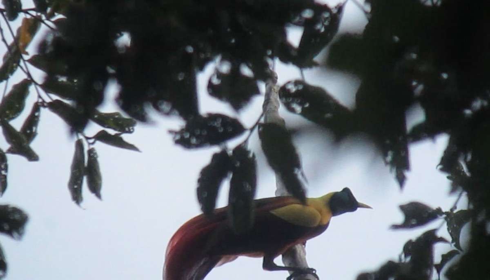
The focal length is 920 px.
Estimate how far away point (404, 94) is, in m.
0.92
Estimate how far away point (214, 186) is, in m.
1.10
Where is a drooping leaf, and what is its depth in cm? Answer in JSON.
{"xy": [242, 190], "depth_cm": 110.1}
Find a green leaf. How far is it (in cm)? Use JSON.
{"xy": [212, 181], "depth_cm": 110.2}
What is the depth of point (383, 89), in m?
0.91
